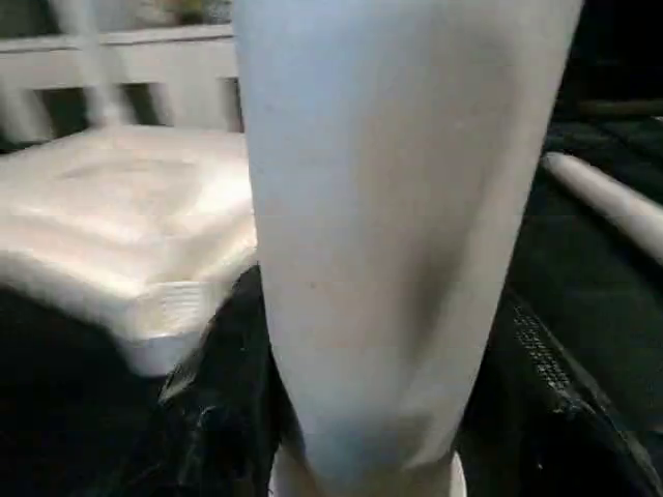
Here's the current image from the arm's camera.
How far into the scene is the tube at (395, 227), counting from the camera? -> Its depth is about 0.050 metres.
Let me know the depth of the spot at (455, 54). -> The spot at (455, 54) sits about 0.041 metres away.
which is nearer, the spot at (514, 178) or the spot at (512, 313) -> The closer one is the spot at (514, 178).
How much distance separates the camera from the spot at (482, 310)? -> Its depth is about 0.061 metres.
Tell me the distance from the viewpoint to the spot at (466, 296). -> 0.057 metres or so.
